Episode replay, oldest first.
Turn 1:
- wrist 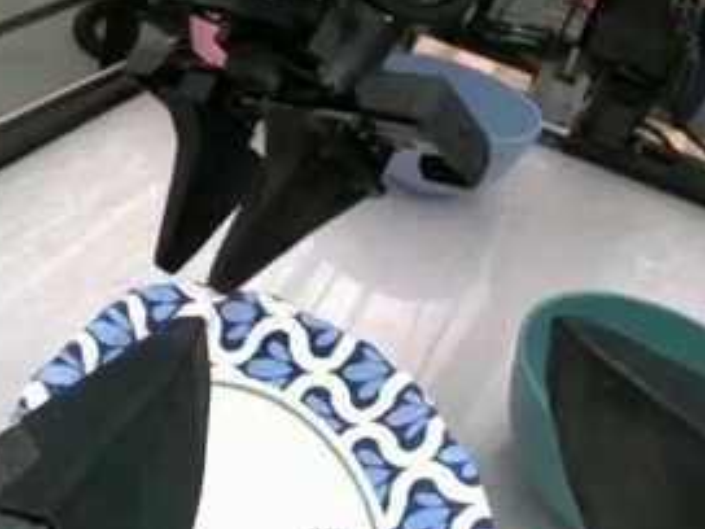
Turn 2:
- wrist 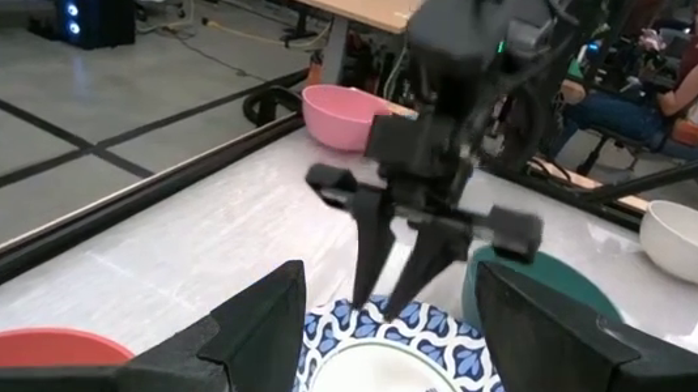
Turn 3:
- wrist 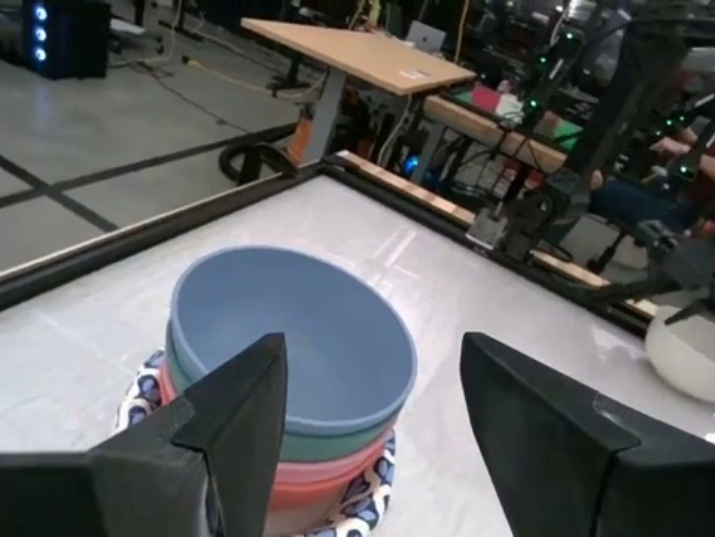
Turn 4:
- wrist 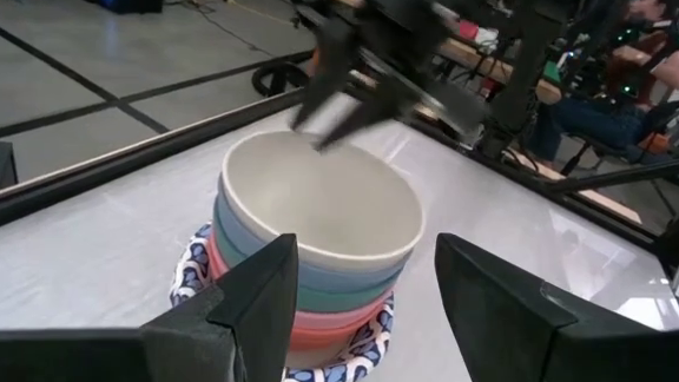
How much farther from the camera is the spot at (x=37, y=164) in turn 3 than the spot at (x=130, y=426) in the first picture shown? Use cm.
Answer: 203.3 centimetres.
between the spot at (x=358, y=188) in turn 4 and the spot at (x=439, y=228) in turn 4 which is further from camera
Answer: The spot at (x=439, y=228) in turn 4.
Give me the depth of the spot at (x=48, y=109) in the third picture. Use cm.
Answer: Roughly 259.9 centimetres.
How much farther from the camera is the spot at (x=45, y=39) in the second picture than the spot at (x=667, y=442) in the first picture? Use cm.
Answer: 291.8 centimetres.
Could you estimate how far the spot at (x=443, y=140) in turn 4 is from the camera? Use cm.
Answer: Roughly 84.9 centimetres.
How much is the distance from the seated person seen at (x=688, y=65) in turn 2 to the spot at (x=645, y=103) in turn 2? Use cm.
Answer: Roughly 22.6 centimetres.
